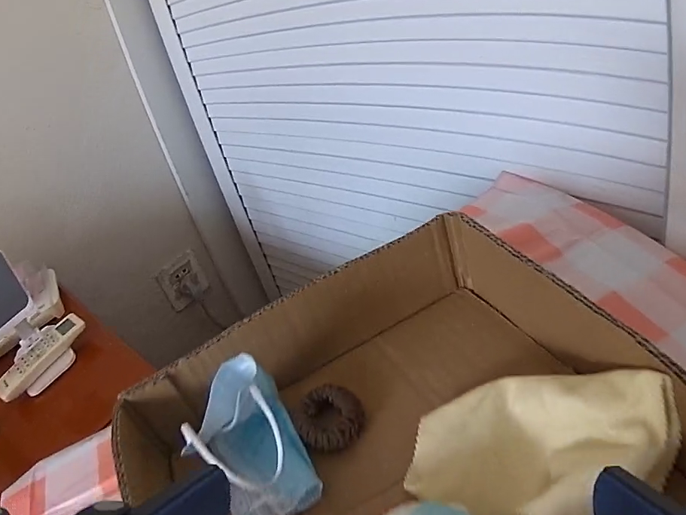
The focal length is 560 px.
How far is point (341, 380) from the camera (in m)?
0.358
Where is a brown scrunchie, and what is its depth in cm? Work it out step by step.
Pixel: (327, 418)
Opposite edges: (302, 441), (355, 396)
Apparent size = sqrt((355 - 302)^2 + (441 - 396)^2) = 70 px
Physical size ≈ 4.0 cm
Distance from the camera = focal length * physical size / apparent size = 560 * 4.0 / 70 = 32.0 cm
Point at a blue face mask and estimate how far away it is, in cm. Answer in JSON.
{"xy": [248, 435], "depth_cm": 29.1}
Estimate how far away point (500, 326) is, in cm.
36.0
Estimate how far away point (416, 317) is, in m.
0.387
